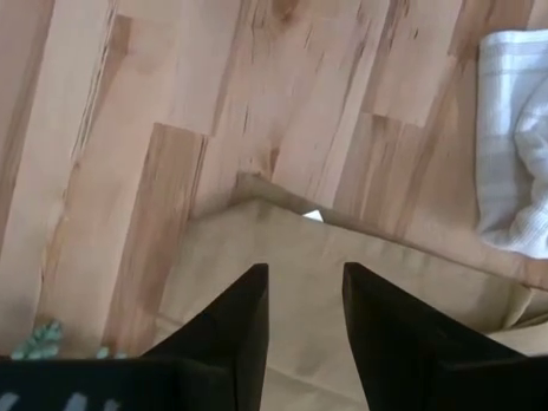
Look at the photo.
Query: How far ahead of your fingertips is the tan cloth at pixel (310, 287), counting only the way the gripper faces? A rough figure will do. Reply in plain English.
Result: About 123mm along the axis.
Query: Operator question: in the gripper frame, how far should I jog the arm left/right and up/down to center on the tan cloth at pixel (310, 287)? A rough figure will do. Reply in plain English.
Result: It's 13mm to the right and 79mm down.
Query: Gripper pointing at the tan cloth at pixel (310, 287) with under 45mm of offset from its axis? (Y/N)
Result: N
